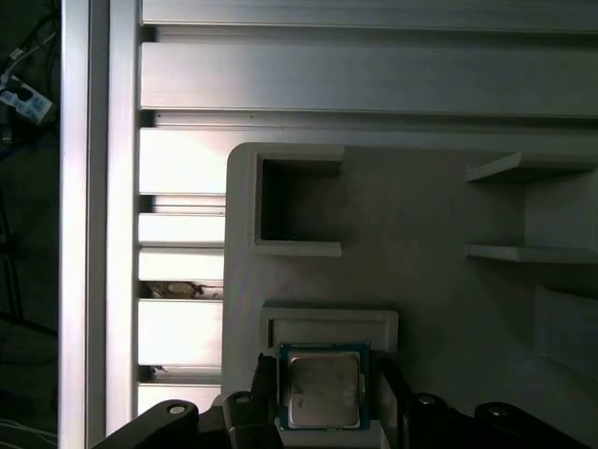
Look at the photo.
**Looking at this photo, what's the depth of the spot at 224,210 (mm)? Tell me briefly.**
About 172 mm from the camera.

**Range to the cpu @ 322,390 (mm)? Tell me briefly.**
Roughly 150 mm.

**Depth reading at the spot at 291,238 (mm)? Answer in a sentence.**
The depth is 163 mm.

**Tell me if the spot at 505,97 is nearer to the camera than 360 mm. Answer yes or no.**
yes

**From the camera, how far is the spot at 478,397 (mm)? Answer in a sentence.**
It's about 167 mm away.

